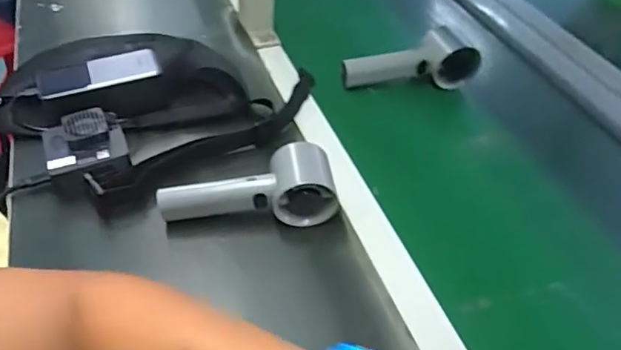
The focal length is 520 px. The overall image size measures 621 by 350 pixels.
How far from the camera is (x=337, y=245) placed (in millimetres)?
473

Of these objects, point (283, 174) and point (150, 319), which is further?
point (283, 174)

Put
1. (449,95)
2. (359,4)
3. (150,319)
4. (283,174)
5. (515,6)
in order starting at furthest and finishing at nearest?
(359,4) > (515,6) > (449,95) > (283,174) > (150,319)

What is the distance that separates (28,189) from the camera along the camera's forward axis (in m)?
0.49

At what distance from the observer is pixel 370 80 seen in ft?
2.05

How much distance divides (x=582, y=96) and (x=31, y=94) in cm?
66.9

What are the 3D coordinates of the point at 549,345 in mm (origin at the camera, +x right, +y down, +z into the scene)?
(230, 166, 523)

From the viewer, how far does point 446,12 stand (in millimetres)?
897

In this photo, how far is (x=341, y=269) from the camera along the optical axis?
0.47m

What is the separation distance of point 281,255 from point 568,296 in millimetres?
283

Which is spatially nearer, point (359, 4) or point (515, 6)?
point (515, 6)

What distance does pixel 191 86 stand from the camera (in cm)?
59.5

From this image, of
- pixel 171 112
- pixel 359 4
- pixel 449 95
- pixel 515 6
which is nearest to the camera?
pixel 171 112

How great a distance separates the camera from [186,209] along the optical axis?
45.8 centimetres

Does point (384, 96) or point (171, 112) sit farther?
point (384, 96)

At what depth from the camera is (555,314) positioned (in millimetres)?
527

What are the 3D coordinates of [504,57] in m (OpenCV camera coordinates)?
(0.281, -0.172, 0.797)

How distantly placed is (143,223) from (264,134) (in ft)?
0.51

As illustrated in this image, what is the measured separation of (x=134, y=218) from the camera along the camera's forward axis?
1.537 feet

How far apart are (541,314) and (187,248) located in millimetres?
354

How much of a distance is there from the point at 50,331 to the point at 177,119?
1.124 ft

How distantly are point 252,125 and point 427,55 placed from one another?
9.28 inches

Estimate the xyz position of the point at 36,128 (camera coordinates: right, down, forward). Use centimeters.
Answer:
(-30.0, -5.1, 54.0)
